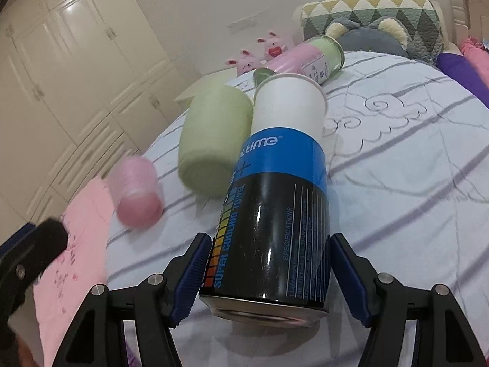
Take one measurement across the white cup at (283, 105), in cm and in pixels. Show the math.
Physical size: about 6.1 cm
Edges: (254, 101), (326, 111)
Size in the image = sqrt((326 - 254)^2 + (111 - 101)^2) = 73 px
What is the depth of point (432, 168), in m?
0.132
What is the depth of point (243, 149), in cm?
13.6
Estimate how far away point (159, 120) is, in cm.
174.0
